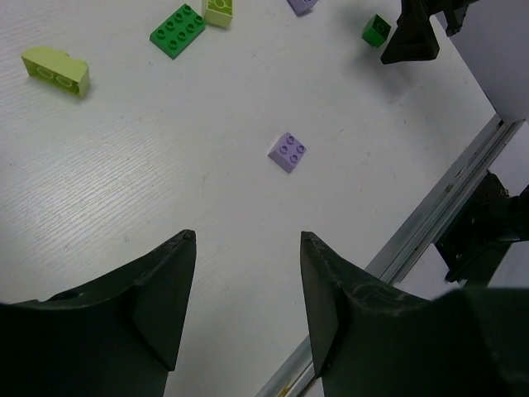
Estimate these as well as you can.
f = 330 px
the pale yellow-green plastic brick at (48, 64) lateral position vs fingertips	left: 17.6cm
lateral correction for the lavender lego at (287, 153)	right
distance, fingertips to the dark green lego at (184, 25)	31.3cm
